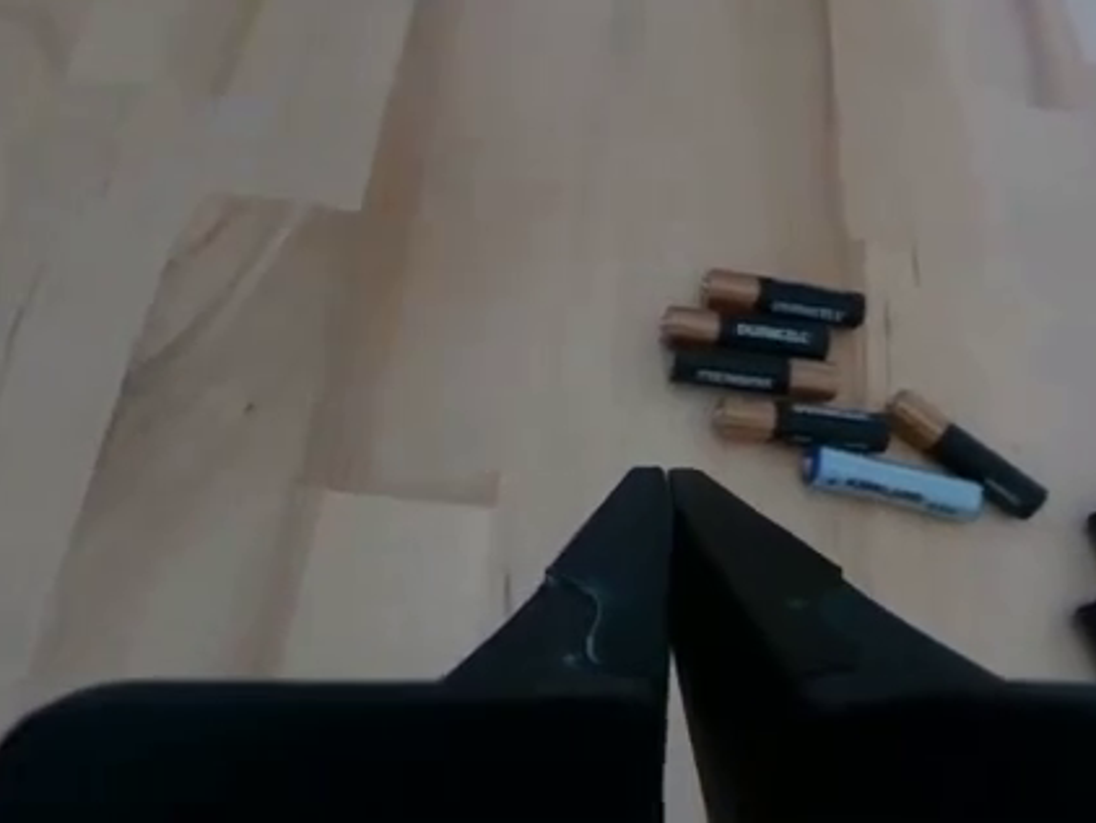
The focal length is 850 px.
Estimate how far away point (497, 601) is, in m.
0.191
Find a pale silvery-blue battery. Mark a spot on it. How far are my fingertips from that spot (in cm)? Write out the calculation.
Where the fingertips would meet: at (657, 506), depth ≈ 10.9 cm
Pale silvery-blue battery: at (837, 471), depth ≈ 20.5 cm
Forward = object depth − fingertip depth = 20.5 − 10.9 = 9.6 cm
Right of the fingertips ≈ 5.3 cm
Down from the fingertips ≈ 0.8 cm
Distance = √(forward² + right² + down²) = √(9.6² + 5.3² + 0.8²) = 11.0 cm
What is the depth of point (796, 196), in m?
0.252
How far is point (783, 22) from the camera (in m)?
0.285
